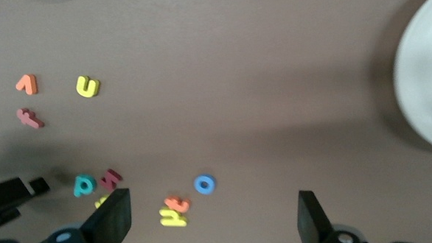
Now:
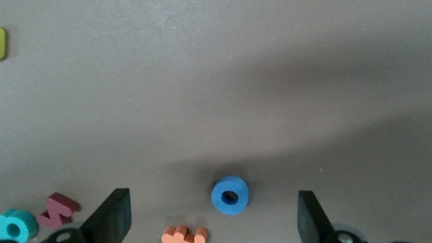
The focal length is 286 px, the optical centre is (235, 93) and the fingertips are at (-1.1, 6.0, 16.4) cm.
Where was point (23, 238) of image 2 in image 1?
[89, 190]
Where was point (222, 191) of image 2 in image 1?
[200, 181]
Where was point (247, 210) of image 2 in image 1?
[214, 193]
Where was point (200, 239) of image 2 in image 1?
[185, 204]
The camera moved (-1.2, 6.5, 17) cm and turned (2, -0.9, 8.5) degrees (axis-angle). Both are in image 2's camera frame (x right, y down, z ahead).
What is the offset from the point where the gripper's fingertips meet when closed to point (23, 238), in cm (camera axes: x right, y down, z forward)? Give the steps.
Match in image 1: (89, 190)
Lens distortion: small
Corrected for the turn = (89, 190) rotated by (-2, 0.9, -8.5) degrees = (109, 221)
Disparity in x = 109 − 23 = 86 px
Pixels from centre = 109 − 235 = -126 px
Depth = (focal length × move right − pixels from centre × move ahead) / disparity = (286 × (-1.2) − (-126) × 17) / 86 = (-343.2 − (-2142)) / 86 = 1798.8 / 86 = 20.9 cm
Right of the camera ≈ -15.7 cm
Down from the camera ≈ 10.7 cm
Offset = (right, down, depth) − fingertips = (-15.7, 10.7, 20.9) − (-1.1, 6.0, 16.4) = (-14.6, 4.7, 4.5) cm
Is that point where the fingertips would close? no
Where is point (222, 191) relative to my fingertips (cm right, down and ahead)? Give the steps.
Match in image 1: (200, 181)
Lens distortion: small
Corrected for the turn = (200, 181) rotated by (-2, 0.9, -8.5) degrees = (218, 196)
Disparity in y = 196 − 191 = 5 px, too small to triangulate
Depth by eye ≈ 18.7 cm
Right of the camera = (x − centre x) × depth / focal length = (222 − 235) × 18.7 / 286 = -0.8 cm
Down from the camera = (y − centre y) × depth / focal length = (191 − 93) × 18.7 / 286 = 6.4 cm
Offset = (right, down, depth) − fingertips = (-0.8, 6.4, 18.7) − (-1.1, 6.0, 16.4) = (0.3, 0.4, 2.3) cm
Is that point where the fingertips would close? no
